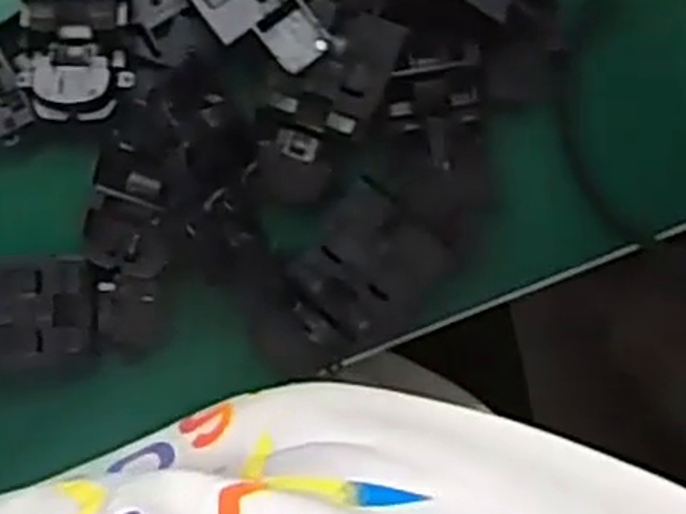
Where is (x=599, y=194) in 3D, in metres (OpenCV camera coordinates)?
(0.100, -0.027, 0.434)

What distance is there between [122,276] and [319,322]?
0.264 ft

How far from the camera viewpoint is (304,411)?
377 millimetres

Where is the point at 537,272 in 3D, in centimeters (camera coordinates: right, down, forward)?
(7.6, 0.5, 44.3)

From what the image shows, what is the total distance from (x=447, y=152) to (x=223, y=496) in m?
0.179

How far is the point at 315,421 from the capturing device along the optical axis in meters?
0.369

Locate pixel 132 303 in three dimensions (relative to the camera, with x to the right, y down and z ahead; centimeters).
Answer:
(-8.5, 1.8, 40.6)

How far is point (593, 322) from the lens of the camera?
115.4 cm

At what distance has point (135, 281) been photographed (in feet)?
1.321

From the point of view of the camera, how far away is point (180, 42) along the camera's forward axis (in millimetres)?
396

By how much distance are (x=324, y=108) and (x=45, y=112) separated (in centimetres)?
10.8

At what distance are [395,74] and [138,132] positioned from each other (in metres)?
0.103

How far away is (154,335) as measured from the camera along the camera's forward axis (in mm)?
418

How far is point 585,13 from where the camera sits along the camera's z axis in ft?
1.359

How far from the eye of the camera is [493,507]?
0.966ft

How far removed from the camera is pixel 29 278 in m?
0.388

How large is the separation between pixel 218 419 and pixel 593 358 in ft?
2.702
